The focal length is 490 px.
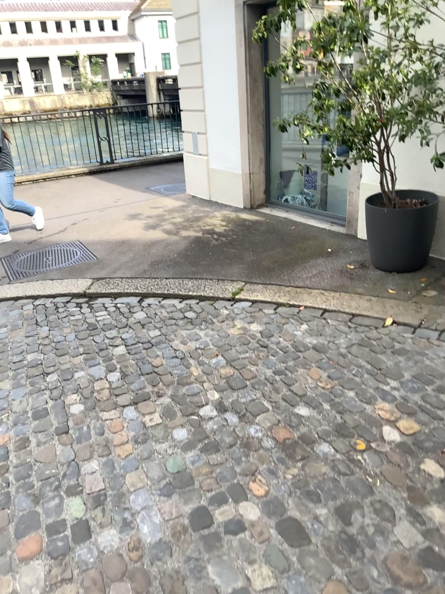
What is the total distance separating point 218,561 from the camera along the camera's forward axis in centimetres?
169

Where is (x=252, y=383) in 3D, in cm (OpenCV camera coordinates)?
(17, 52, 275)

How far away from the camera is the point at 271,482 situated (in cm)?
202

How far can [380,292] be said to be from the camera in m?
3.66

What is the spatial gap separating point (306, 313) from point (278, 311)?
206mm

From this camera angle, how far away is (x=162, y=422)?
250 cm

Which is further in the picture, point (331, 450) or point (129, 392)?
point (129, 392)

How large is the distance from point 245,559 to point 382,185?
9.23 ft

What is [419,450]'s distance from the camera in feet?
6.94

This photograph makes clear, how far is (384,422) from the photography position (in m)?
2.31

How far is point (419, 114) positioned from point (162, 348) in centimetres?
225

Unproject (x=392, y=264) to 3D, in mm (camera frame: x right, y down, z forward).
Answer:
(1306, -199, 3785)

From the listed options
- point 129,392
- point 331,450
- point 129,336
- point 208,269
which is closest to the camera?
point 331,450

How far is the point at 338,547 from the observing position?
1.71m

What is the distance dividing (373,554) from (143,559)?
787mm

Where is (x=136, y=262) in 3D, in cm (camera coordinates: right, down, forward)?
(-84, -28, 487)

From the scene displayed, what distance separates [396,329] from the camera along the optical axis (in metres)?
3.19

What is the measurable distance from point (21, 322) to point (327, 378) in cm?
241

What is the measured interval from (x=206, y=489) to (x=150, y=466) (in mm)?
305

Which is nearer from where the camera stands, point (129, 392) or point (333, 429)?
point (333, 429)

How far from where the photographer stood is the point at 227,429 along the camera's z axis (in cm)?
238

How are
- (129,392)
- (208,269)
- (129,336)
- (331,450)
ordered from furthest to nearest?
(208,269)
(129,336)
(129,392)
(331,450)

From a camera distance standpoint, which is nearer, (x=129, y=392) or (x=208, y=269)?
(x=129, y=392)
